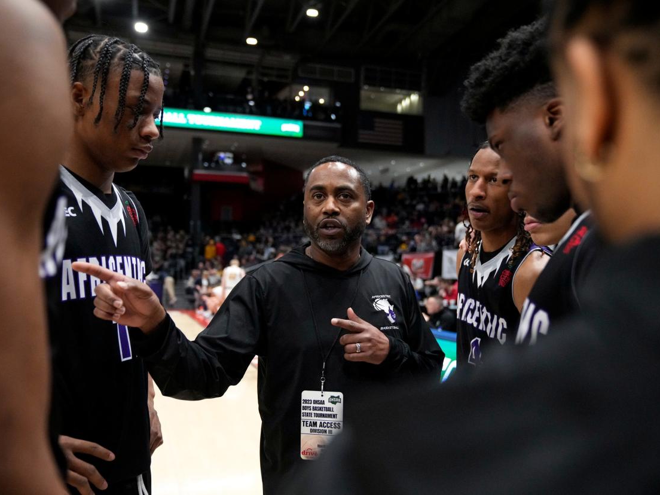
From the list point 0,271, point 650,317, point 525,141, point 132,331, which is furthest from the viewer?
point 132,331

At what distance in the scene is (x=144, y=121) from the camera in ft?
5.86

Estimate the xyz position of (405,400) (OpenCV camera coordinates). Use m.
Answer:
(0.07, 0.14, 0.51)

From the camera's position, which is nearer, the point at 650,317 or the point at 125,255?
the point at 650,317

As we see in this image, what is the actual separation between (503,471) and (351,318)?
1560 millimetres

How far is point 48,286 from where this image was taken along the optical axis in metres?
0.86

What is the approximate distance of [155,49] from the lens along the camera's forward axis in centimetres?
2008

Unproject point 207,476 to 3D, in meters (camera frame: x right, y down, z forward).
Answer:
(-0.92, 1.71, 4.16)

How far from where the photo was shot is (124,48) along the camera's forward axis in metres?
1.80

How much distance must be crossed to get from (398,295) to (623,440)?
6.42 feet

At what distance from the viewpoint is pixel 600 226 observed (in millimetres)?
541

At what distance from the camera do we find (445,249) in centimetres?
1259

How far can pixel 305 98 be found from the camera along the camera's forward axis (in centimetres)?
2221

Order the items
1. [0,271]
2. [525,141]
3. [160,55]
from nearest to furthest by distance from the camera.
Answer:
[0,271] → [525,141] → [160,55]

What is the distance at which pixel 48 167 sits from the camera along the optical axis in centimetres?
70

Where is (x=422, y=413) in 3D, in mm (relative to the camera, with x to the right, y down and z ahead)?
(84, 151, 499)

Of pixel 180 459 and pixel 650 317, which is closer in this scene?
pixel 650 317

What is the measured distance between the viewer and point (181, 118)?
18.3 metres

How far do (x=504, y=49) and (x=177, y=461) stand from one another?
4173 mm

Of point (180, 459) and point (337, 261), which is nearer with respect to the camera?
point (337, 261)

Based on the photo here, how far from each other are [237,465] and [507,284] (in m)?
3.08

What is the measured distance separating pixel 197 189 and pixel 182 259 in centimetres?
260

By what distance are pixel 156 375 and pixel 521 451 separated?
59.4 inches
